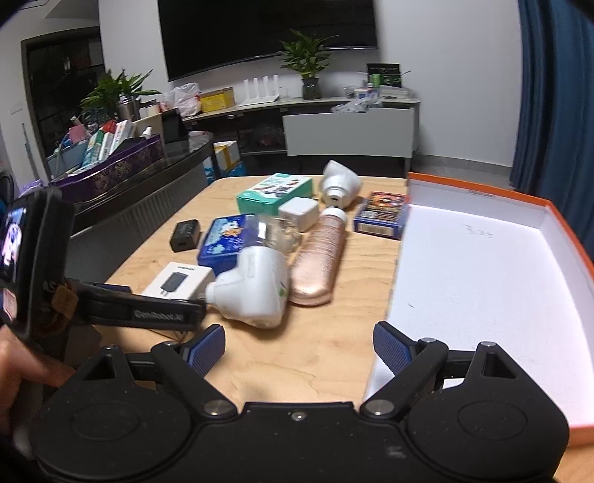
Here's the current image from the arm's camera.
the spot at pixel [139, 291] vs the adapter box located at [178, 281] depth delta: 5 cm.
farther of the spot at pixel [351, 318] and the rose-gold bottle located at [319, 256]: The rose-gold bottle located at [319, 256].
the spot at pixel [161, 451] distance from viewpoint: 4 cm.
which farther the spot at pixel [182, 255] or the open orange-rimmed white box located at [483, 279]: The spot at pixel [182, 255].
